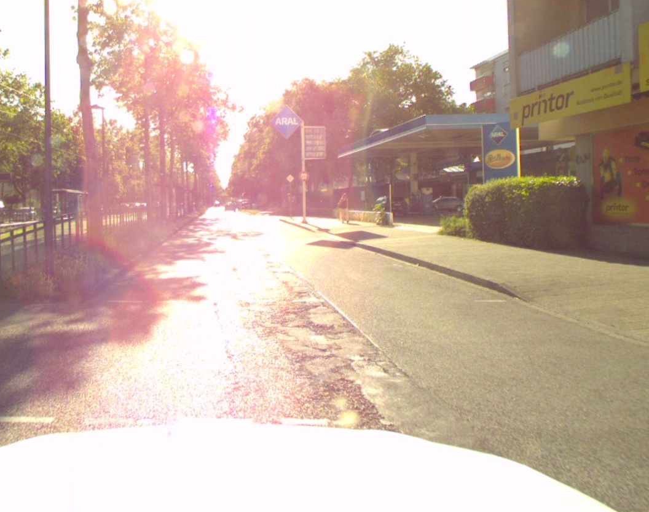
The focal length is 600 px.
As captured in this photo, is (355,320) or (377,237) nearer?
(355,320)

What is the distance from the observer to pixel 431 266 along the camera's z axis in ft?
45.7

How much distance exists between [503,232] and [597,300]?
353 inches

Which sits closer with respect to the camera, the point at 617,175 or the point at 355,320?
the point at 355,320

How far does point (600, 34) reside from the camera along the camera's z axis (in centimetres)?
1307

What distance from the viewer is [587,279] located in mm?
11020

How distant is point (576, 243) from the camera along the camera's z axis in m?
16.9

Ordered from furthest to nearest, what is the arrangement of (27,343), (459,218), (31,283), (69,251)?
(459,218), (69,251), (31,283), (27,343)

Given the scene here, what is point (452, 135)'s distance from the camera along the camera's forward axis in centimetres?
3565

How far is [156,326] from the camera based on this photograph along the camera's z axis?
7025 mm

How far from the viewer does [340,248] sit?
1906 centimetres

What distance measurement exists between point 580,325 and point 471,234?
1262cm

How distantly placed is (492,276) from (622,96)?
4376 mm

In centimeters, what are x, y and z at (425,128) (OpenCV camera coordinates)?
(469, -629, 3042)

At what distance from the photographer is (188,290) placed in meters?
10.0

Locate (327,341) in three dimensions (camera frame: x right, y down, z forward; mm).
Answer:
(-26, 890, 6624)

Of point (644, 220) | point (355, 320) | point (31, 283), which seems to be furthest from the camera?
point (644, 220)

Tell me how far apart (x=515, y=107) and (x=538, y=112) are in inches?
40.0

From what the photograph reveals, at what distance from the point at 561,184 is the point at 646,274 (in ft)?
17.9

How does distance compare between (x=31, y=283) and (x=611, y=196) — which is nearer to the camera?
(x=31, y=283)

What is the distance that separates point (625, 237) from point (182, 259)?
10.4 meters

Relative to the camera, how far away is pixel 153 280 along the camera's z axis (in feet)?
36.8

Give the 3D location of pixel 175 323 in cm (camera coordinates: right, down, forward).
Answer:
(-189, 84, 733)
